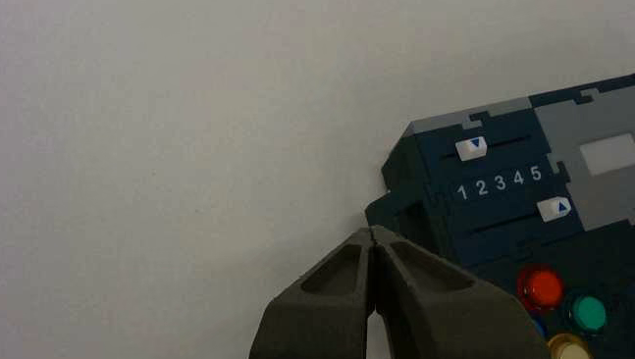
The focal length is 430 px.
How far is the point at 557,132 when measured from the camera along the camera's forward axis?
31.2 centimetres

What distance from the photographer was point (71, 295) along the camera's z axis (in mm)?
342

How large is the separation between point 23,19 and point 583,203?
1.662ft

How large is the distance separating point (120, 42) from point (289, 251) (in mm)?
251

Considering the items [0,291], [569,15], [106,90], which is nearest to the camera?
[0,291]

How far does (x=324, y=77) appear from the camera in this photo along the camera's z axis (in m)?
0.41

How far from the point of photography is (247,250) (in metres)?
0.36

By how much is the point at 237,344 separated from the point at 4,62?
1.062ft

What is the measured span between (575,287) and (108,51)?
17.06 inches

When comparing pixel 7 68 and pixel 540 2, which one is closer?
pixel 7 68

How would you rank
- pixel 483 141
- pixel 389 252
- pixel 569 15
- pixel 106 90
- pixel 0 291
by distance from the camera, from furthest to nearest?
pixel 569 15
pixel 106 90
pixel 0 291
pixel 483 141
pixel 389 252

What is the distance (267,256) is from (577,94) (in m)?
0.28

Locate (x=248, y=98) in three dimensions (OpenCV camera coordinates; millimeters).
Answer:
(-63, -75, 397)

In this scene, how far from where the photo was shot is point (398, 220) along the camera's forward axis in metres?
0.29

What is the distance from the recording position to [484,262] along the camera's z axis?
0.28 m

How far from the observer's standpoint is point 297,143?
1.272 feet

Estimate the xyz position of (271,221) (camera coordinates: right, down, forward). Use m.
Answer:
(-0.039, 0.036, 0.368)

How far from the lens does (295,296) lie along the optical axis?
8.8cm

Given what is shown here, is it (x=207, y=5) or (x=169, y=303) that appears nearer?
(x=169, y=303)

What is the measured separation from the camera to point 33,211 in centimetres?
35.7

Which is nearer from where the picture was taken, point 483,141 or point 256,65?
point 483,141

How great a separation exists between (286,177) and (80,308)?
190 millimetres

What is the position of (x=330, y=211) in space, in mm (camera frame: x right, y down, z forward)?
(12, 28, 373)
